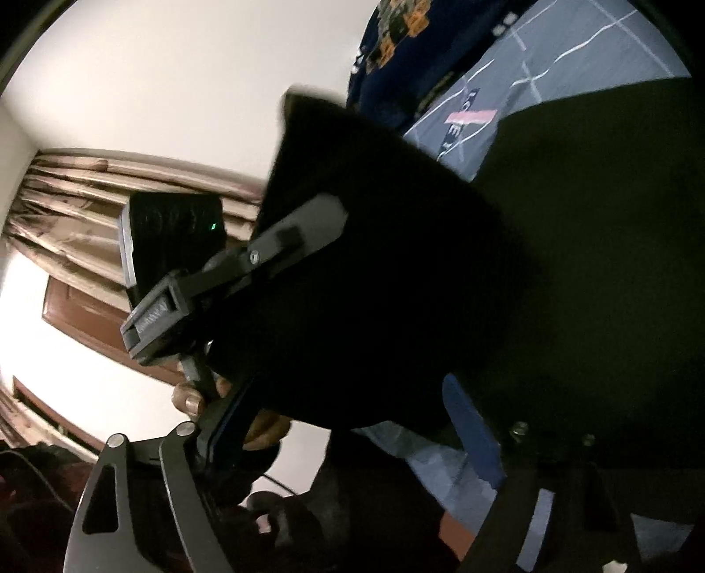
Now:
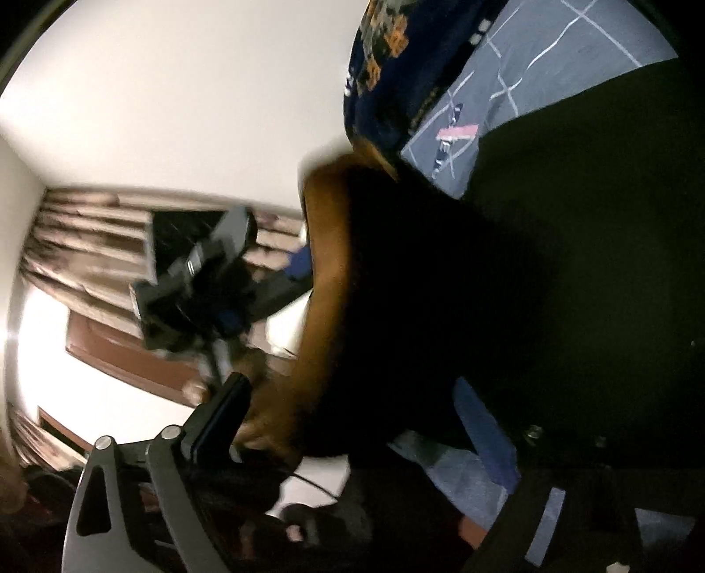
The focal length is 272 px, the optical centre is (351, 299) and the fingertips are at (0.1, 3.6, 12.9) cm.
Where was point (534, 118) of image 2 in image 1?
[558, 106]
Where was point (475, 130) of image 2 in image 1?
[492, 114]
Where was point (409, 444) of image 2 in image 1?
[393, 438]
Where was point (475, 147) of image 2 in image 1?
[491, 131]
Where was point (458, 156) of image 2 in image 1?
[469, 140]
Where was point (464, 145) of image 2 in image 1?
[478, 129]
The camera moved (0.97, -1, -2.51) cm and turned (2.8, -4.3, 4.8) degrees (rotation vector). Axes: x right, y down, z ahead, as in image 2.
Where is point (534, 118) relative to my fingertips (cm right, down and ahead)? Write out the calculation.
Match in image 1: (558, 106)
Lens distortion: too large to triangulate
Depth by eye ≈ 11.6 cm
Right of the camera ≈ 11.9 cm
Down from the camera ≈ -11.7 cm
From the fingertips = (right, down, depth) − fingertips = (11.9, -11.7, 11.6) − (0.1, 3.6, 12.9) = (11.8, -15.3, -1.3) cm
Would the fingertips close on that exact spot? no
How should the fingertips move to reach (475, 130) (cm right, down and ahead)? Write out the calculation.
Match in image 1: (492, 114)
Lens distortion: too large to triangulate
Depth by eye ≈ 22.3 cm
Right of the camera ≈ 13.0 cm
Down from the camera ≈ -17.7 cm
From the fingertips = (right, down, depth) − fingertips = (13.0, -17.7, 22.3) − (0.1, 3.6, 12.9) = (12.9, -21.3, 9.4) cm
Would the fingertips close on that exact spot? no
